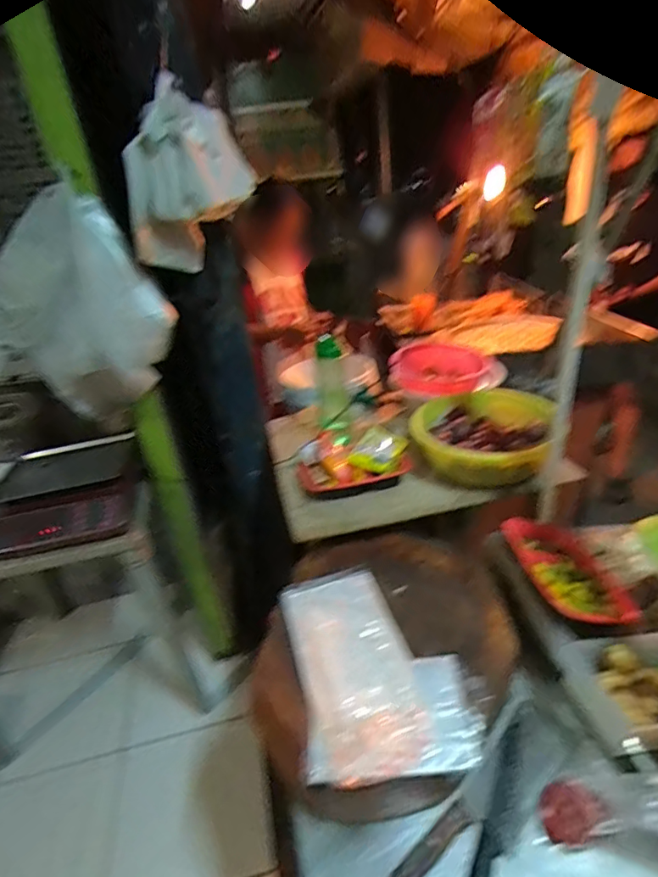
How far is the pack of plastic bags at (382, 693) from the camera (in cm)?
73.3
